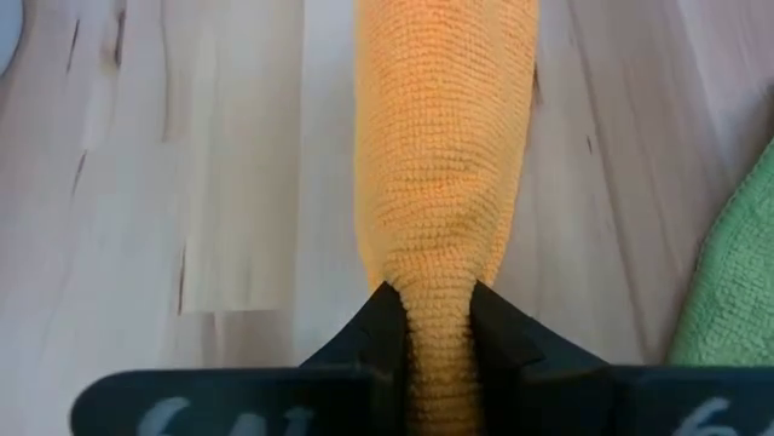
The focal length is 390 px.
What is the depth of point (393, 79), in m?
0.09
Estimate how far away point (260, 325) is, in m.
0.12
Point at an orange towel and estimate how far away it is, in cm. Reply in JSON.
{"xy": [444, 56], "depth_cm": 9.1}
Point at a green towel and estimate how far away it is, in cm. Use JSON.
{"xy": [723, 337], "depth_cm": 10.0}
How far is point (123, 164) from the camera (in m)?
0.14
